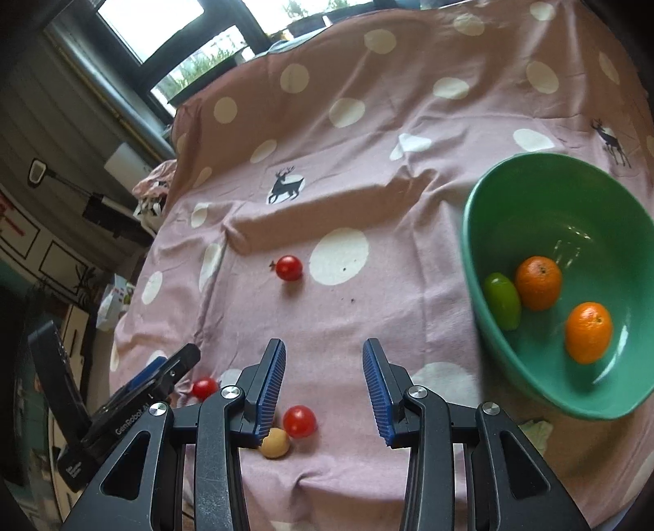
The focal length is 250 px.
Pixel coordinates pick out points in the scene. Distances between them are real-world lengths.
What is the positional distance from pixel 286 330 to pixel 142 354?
0.941 feet

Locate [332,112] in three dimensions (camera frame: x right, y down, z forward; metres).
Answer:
(0.012, -0.304, 0.383)

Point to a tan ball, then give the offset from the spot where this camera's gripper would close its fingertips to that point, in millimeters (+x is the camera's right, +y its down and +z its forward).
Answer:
(274,443), offset (-42, 95, 40)

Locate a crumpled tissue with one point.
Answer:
(535,431)

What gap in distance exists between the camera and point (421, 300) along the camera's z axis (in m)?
0.190

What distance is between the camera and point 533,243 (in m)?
0.168

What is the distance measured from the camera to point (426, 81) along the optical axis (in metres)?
0.318

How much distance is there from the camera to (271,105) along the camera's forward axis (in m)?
0.443

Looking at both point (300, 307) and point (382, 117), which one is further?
point (382, 117)

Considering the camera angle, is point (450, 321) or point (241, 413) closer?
point (241, 413)

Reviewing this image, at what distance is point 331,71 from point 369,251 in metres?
0.405

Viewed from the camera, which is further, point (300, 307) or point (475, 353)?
point (300, 307)

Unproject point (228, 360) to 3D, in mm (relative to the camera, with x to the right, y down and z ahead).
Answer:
(-109, 89, 257)

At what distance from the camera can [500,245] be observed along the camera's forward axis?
0.174 m

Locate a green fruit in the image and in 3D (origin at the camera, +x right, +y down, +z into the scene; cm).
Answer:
(502,300), at (12.5, 1.4, 14.7)

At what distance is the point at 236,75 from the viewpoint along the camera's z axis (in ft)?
1.342

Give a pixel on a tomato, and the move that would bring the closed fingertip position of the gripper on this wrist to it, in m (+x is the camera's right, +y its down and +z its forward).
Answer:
(300, 420), offset (-0.021, 0.072, 0.044)

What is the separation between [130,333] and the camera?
362 millimetres

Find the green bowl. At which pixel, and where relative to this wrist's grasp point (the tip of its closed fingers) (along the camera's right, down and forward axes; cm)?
(531, 196), offset (17.8, -11.0, 2.7)

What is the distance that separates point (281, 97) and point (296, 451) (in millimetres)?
595

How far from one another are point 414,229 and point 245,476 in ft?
0.842

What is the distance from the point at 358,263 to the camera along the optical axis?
0.252 meters
